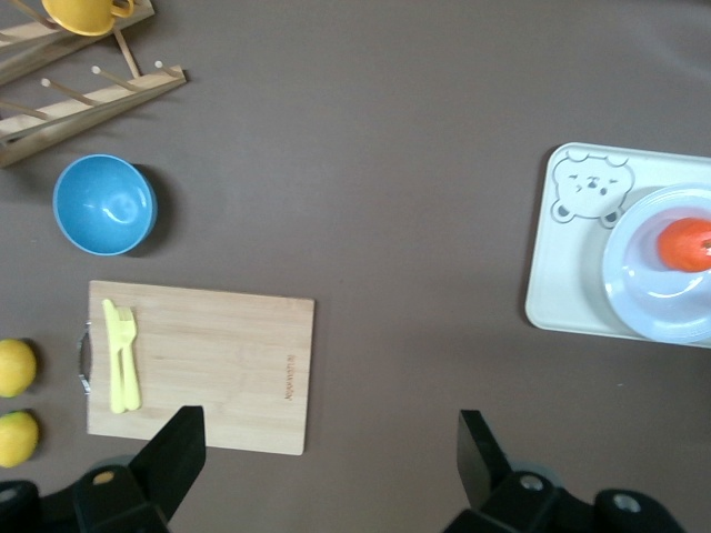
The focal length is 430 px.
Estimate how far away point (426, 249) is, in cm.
62.3
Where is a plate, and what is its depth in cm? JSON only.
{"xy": [662, 302], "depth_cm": 62.2}
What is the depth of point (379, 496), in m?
0.663
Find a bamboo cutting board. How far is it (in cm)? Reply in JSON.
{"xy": [226, 352], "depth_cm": 63.1}
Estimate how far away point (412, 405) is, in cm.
64.7
